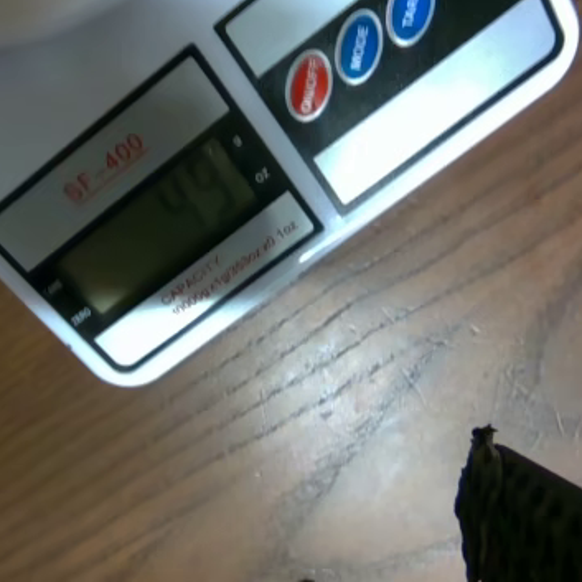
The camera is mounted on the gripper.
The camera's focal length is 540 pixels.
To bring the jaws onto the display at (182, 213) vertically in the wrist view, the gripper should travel 1.1in up.
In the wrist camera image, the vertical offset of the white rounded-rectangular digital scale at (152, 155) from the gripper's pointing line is 1.7in up.
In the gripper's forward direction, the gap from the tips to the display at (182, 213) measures 2.3in.
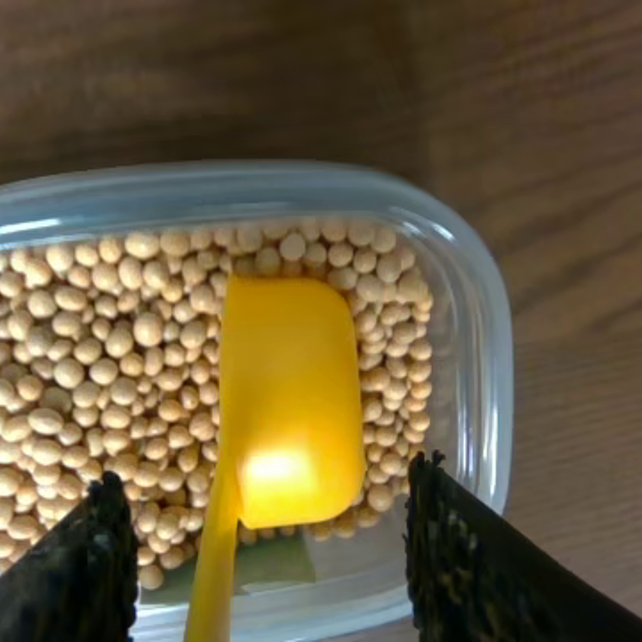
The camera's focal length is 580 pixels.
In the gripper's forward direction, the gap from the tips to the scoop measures 1.1in.
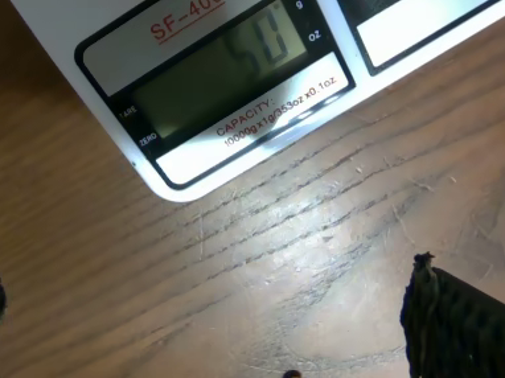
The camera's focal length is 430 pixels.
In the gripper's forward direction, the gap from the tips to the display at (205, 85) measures 2.1in.
